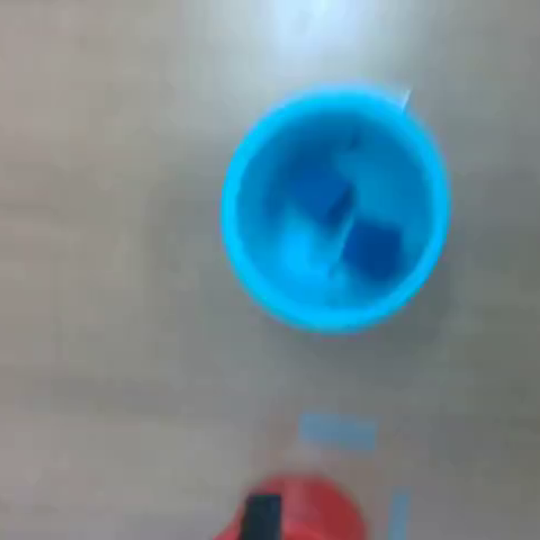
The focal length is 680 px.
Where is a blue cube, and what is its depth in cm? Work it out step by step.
Location: (372, 248)
Endpoints: (346, 242), (399, 256)
Apparent size = √((399 - 346)² + (256 - 242)²) = 55 px
Real size ≈ 2.9 cm
Depth = focal length · real size / apparent size = 680 · 2.9 / 55 = 35.9 cm
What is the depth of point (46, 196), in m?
0.39
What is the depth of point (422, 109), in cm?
36.1
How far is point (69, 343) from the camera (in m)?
0.40
